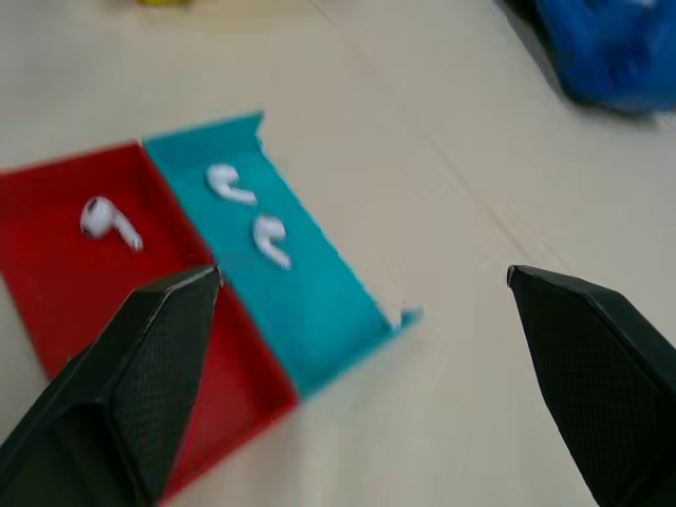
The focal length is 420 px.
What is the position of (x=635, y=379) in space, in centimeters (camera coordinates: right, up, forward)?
(4.5, -1.9, 6.2)

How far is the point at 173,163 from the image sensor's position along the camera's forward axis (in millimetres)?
243

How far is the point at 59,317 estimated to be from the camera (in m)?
0.193

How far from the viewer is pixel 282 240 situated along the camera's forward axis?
0.847ft

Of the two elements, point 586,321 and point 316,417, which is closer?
point 586,321

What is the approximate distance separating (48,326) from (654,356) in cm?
22.1

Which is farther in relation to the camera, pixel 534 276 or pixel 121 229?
pixel 121 229

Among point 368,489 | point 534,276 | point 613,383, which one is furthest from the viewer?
point 368,489

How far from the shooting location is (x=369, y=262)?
271 millimetres

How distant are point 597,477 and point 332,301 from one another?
0.182 meters

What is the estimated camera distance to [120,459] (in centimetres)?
5.9

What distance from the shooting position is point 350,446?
201 mm

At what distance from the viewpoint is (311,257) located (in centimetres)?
25.9

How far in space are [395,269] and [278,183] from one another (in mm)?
97

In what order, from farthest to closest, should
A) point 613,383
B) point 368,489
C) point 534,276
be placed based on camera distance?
point 368,489
point 534,276
point 613,383

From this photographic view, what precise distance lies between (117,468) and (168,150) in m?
0.205

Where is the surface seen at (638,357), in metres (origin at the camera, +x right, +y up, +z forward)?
(0.046, -0.016, 0.061)

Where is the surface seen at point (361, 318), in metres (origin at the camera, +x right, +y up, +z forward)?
(0.017, -0.038, 0.244)

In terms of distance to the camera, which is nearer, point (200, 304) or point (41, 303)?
point (200, 304)

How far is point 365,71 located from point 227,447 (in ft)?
1.127

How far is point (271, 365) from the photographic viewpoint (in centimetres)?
18.7

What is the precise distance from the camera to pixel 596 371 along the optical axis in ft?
0.228

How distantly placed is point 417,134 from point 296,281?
198 millimetres
